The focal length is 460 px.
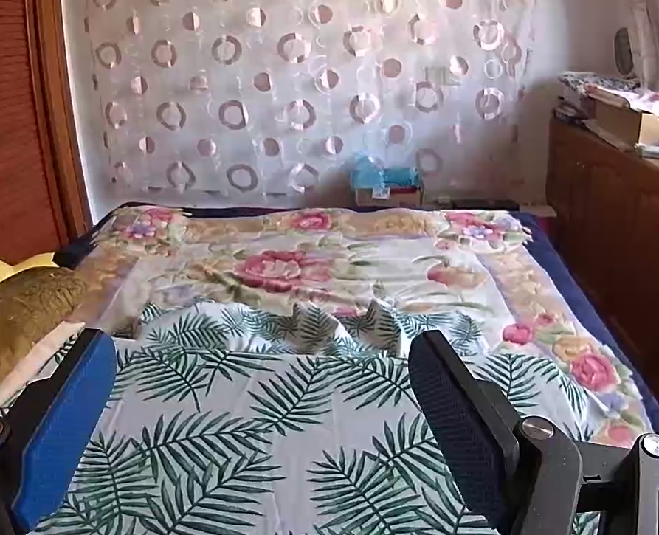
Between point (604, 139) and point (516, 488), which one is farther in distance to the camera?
point (604, 139)

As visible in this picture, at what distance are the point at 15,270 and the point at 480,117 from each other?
195.4 centimetres

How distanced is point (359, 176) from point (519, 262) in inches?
39.97

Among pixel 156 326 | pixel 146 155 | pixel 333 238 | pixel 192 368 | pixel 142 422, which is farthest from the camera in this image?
pixel 146 155

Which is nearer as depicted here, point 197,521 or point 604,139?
point 197,521

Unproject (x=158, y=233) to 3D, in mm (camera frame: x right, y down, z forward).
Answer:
(-541, -103, 1393)

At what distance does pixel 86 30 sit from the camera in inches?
73.97

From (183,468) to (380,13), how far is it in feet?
6.622

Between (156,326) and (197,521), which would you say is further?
(156,326)

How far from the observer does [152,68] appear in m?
1.962

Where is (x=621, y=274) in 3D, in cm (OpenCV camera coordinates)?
(113.7, 5.4, 152.8)

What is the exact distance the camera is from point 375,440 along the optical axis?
0.364 meters

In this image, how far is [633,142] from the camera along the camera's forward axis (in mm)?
1405

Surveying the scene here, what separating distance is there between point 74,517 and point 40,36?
139.9 cm

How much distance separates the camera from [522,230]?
1.426 metres

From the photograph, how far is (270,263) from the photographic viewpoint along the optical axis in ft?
4.071

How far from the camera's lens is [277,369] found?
0.453 m

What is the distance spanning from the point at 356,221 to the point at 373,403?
112.3 cm

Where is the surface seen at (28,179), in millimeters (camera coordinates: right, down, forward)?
(-896, -250, 1152)

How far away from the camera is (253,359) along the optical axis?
465 mm

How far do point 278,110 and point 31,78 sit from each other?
1174 mm

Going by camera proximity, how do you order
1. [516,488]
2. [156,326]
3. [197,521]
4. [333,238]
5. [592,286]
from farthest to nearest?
[592,286], [333,238], [156,326], [197,521], [516,488]

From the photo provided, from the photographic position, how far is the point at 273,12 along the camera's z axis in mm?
1851
